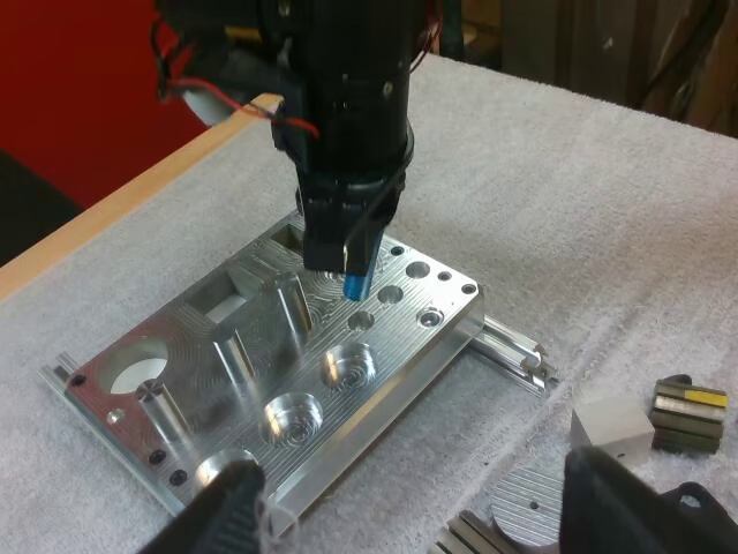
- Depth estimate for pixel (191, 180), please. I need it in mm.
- I'd say 709 mm.
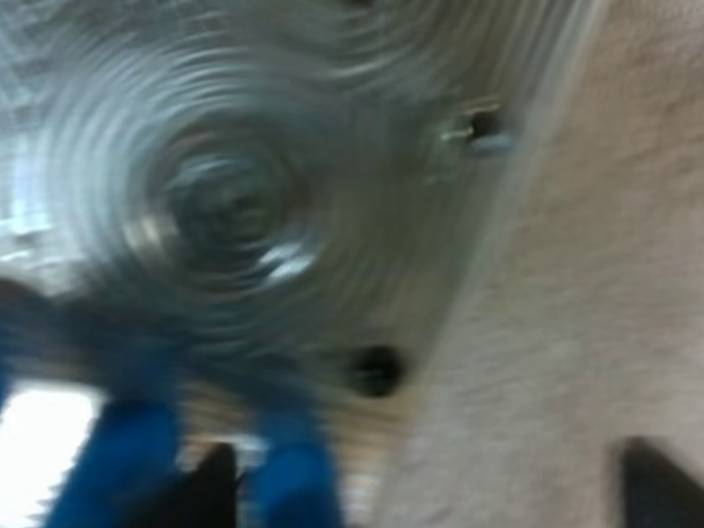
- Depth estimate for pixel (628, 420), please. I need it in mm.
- I'd say 224 mm.
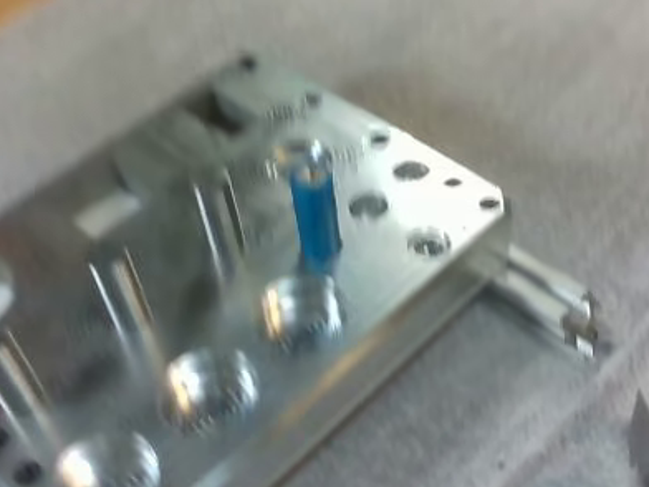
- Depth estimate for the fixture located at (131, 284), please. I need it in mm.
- I'd say 400 mm.
